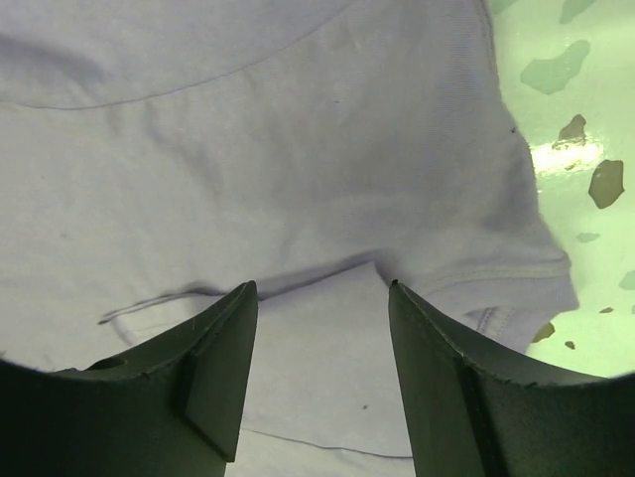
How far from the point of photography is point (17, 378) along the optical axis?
3.9 cm

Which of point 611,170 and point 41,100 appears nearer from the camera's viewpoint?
point 611,170

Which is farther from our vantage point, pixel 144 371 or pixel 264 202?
pixel 264 202

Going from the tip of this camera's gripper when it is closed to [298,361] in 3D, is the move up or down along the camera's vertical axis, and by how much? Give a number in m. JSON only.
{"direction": "down", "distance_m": 0.054}

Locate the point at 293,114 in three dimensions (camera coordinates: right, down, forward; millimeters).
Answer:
(-14, -55, 167)

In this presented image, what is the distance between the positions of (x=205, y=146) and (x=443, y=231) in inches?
4.61

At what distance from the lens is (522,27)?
0.14m

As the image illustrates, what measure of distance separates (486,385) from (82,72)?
0.20m

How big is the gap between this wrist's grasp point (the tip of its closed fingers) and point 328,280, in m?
0.06

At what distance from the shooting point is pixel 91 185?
0.21m

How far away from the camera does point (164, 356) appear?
80 millimetres

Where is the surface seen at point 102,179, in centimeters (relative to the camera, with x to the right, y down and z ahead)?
(-11.8, -3.4, 20.4)

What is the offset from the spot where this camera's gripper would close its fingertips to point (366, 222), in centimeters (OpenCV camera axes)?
(2.1, -2.9, 3.6)

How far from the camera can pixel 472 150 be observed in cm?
15.9

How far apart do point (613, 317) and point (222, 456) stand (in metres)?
0.18

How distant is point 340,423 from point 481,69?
227 millimetres

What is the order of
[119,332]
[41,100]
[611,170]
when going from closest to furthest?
[611,170] → [41,100] → [119,332]

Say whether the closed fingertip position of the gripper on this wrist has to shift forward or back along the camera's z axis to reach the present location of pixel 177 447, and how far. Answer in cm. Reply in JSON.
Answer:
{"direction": "back", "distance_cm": 7.8}

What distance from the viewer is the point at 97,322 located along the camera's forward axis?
0.26 meters

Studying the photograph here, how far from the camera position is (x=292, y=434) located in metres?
0.28

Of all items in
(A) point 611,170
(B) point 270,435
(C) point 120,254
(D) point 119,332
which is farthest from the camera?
(B) point 270,435

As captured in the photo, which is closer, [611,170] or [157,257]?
[611,170]

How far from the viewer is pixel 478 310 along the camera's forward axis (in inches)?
7.76

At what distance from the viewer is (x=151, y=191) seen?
201 millimetres

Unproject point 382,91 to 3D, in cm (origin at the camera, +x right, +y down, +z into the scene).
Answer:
(2.3, -6.1, 15.5)

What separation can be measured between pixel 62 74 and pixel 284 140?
0.359 ft

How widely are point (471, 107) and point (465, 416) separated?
0.12 metres
